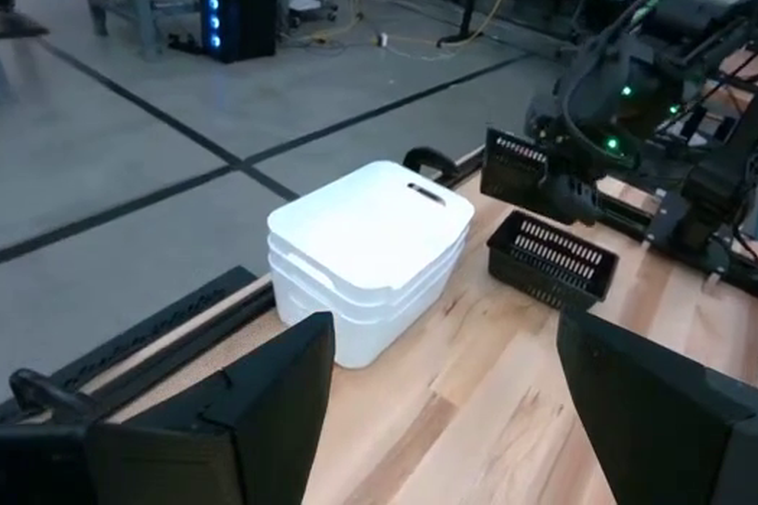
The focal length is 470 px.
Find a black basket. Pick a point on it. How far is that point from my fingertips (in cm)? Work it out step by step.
Where the fingertips would meet: at (446, 331), depth: about 11.0 cm
Black basket: at (563, 282), depth: about 55.8 cm
Ahead = object depth - fingertip depth = 55.8 - 11.0 = 44.8 cm
Right of the fingertips: about 18.2 cm
Down from the fingertips: about 1.9 cm
Distance = sqrt(ahead^2 + right^2 + down^2) = sqrt(44.8^2 + 18.2^2 + 1.9^2) = 48.4 cm
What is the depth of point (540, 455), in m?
0.435
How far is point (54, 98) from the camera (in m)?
2.530
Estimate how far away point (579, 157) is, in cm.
49.7
